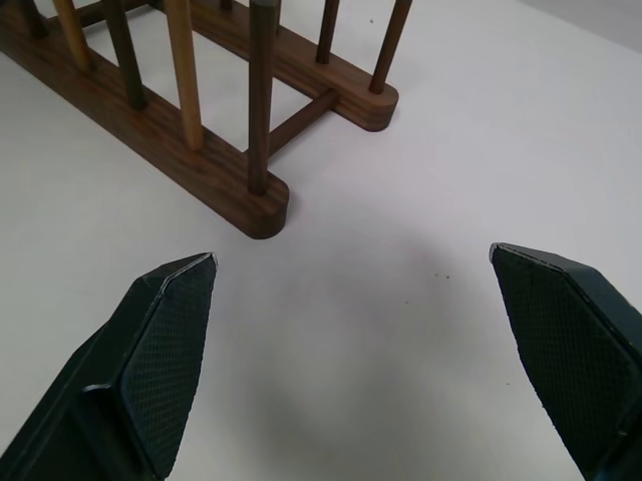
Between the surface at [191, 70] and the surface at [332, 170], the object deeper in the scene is the surface at [332, 170].
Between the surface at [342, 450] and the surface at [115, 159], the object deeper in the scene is the surface at [115, 159].
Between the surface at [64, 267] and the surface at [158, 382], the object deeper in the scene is the surface at [64, 267].
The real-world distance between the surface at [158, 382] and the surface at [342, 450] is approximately 3.2 inches.
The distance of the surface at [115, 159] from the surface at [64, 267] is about 2.4 inches.
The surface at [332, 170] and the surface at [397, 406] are 4.5 inches apart.
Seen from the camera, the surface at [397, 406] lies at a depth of 5.3 inches.
